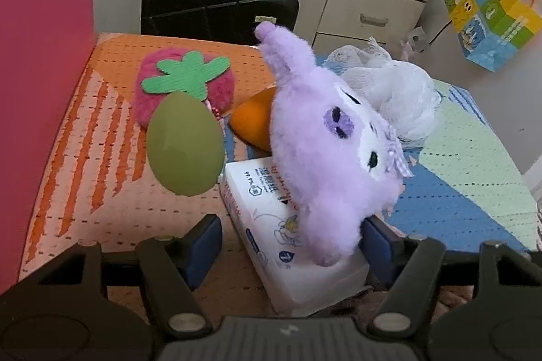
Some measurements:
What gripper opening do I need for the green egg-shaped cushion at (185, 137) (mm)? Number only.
38
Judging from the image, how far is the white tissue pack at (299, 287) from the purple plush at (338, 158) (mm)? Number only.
53
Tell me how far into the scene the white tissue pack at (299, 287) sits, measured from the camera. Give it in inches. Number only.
5.1
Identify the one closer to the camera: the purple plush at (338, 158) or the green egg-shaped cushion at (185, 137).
purple plush
